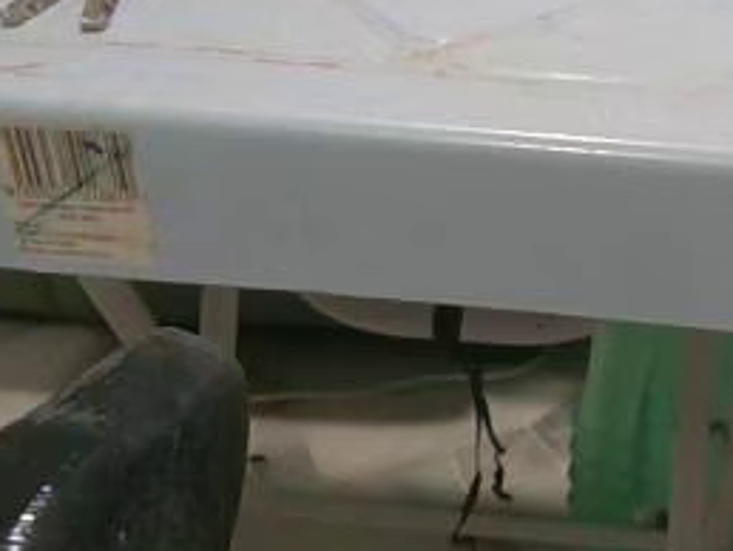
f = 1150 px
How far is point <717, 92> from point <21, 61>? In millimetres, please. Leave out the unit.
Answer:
152
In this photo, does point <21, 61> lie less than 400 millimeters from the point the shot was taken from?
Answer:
yes
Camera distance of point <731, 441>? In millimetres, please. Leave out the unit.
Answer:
714
